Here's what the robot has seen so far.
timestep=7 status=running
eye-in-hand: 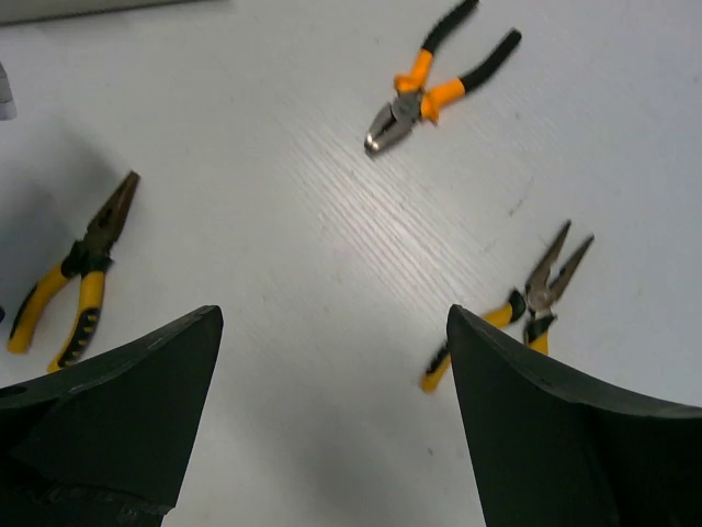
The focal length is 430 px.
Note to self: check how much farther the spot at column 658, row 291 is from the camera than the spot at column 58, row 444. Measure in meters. About 0.234 metres
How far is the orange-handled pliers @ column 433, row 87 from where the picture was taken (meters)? About 0.324 metres
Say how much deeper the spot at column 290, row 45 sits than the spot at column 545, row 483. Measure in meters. About 0.261 metres
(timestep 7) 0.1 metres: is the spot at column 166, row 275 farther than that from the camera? Yep
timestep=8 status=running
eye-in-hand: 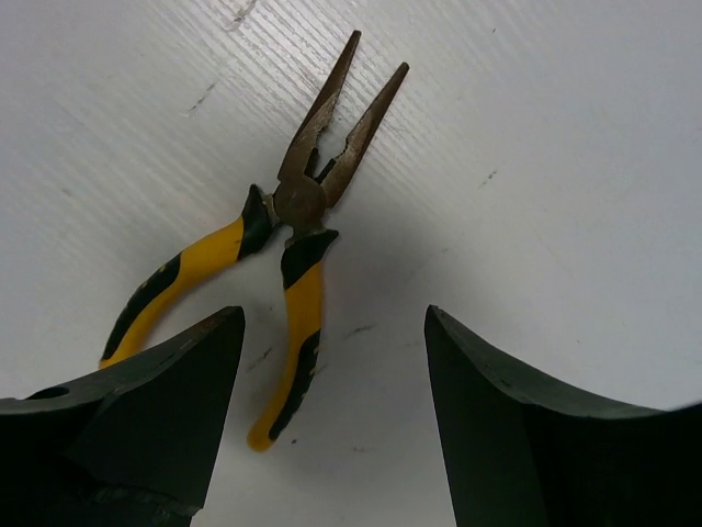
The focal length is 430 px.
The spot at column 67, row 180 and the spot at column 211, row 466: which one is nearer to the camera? The spot at column 211, row 466
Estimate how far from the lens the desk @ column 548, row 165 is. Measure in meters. About 0.164 metres
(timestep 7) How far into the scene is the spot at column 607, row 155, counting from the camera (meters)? About 0.312 metres
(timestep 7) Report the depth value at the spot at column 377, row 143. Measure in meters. About 0.319 metres
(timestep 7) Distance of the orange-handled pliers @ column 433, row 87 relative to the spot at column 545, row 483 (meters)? About 0.306 metres
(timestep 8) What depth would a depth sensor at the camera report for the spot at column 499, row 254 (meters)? About 0.173 metres
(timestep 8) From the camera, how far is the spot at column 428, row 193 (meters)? About 0.164 metres
